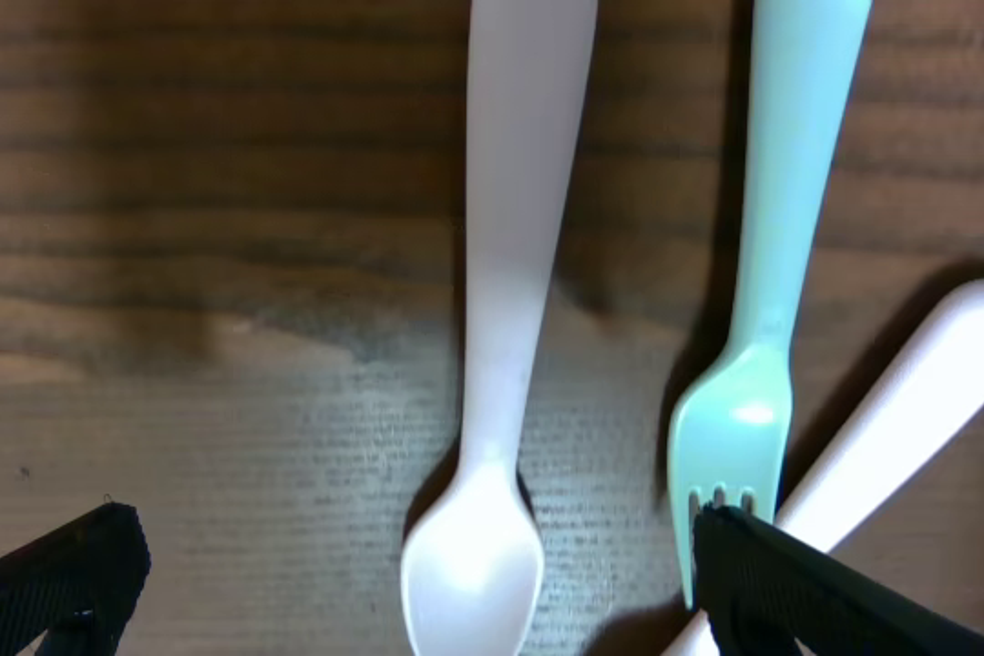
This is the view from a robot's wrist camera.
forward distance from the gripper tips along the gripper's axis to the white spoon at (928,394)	3 cm
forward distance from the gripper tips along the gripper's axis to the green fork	3 cm
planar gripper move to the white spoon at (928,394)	11 cm to the right / 1 cm up
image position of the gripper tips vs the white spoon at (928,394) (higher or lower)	lower
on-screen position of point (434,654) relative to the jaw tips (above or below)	below
